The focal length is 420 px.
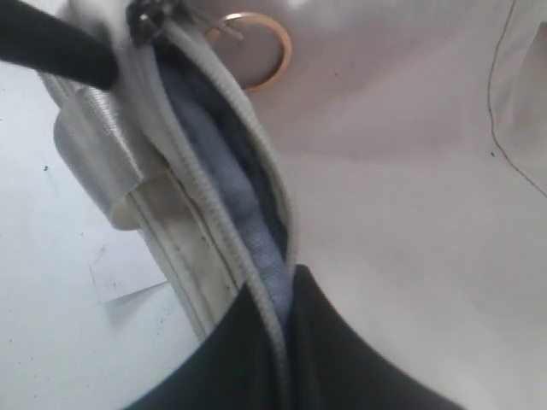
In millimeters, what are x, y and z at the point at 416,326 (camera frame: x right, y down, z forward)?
(92, 88, 269)

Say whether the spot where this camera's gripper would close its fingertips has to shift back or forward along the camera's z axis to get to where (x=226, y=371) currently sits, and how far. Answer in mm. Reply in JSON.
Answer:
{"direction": "back", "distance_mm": 51}

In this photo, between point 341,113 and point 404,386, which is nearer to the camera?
point 404,386

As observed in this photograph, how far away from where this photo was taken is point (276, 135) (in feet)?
0.903

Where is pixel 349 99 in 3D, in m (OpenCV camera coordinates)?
(0.050, -0.057, 0.273)

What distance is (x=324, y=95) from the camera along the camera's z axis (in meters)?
0.271

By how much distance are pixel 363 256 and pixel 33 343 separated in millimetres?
224

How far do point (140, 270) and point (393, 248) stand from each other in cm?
16.7

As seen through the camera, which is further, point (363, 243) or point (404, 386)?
point (363, 243)

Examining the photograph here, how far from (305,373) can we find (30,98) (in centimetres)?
30.4

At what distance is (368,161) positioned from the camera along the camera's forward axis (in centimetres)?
27.8

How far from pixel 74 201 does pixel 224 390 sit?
0.857 feet

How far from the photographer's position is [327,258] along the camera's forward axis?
27.2cm

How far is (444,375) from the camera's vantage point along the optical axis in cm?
26.5

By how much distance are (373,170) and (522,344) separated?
143 mm

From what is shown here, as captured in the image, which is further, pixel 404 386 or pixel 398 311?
pixel 398 311

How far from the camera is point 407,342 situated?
26.8 centimetres

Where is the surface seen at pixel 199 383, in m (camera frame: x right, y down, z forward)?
(-0.011, 0.031, 0.066)

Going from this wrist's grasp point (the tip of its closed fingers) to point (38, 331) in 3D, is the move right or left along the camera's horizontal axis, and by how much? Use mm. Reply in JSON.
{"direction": "left", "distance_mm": 156}

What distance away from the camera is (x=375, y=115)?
0.275m

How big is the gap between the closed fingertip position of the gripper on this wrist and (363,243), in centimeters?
16.4

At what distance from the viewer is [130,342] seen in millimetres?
277

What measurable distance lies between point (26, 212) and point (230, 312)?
0.255m

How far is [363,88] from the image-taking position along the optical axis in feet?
0.889

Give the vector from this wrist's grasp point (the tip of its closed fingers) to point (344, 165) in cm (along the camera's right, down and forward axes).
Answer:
(4.6, -4.8, 15.7)
